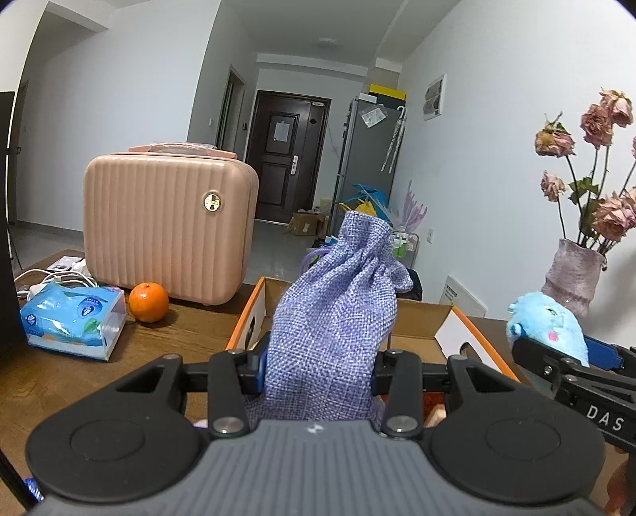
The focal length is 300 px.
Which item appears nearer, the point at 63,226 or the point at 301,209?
the point at 63,226

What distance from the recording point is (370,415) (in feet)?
0.35

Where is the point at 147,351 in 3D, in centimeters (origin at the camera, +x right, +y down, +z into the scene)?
(-21.9, 11.1, 32.9)

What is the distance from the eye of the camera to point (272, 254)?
131.58 inches

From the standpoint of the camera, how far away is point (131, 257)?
1.379ft

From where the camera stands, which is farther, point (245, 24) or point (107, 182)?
point (245, 24)

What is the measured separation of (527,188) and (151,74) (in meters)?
3.04

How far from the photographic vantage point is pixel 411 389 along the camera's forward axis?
0.251 feet

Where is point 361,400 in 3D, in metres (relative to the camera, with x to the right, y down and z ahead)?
(0.017, 0.051, 0.104)

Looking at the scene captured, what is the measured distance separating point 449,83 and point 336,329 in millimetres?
2220

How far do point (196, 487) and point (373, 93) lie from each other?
3.37 metres

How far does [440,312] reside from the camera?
18.66 inches

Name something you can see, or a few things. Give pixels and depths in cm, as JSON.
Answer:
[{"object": "pink ribbed suitcase", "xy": [167, 234], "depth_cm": 41.2}, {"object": "orange cardboard box", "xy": [456, 317], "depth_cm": 44.9}, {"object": "wooden counter", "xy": [190, 322], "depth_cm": 42.0}, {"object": "blue tissue pack", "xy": [71, 319], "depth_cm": 26.4}, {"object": "purple drawstring pouch", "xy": [334, 313], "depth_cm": 12.3}, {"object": "blue plush toy", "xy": [550, 325], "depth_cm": 14.7}]

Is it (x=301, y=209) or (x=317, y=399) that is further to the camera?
(x=301, y=209)

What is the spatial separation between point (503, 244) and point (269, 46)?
4092 mm

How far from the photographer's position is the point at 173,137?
2.29 m

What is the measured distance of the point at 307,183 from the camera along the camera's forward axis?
4642 mm

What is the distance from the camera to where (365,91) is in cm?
364.2
